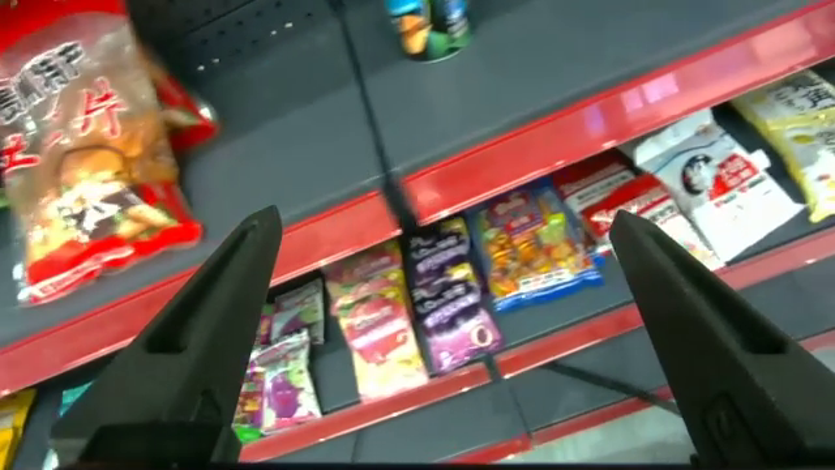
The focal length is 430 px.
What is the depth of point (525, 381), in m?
0.963
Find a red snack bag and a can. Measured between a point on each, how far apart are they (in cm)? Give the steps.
Red snack bag: pixel (99, 209), depth ≈ 34.5 cm
Can: pixel (431, 21), depth ≈ 35.4 cm
Difference in the image plane ≈ 30.9 cm
Depth difference = 35.4 - 34.5 = 0.9 cm
Distance = √(difference in the image plane² + depth difference²) = √(30.9² + 0.9²) = 30.9 cm
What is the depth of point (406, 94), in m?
0.371
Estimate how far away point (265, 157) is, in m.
0.393
